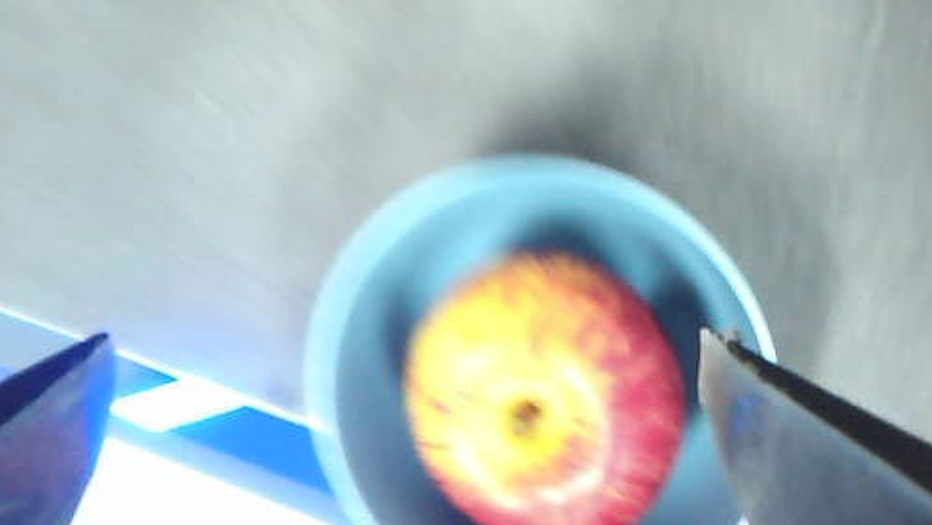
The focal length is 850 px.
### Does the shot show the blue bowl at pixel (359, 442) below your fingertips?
Yes.

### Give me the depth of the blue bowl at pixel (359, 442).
0.241 meters.

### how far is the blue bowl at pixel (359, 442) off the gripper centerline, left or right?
Left 0.017 meters.

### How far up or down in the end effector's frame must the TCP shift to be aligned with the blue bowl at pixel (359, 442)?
Down 0.081 meters.

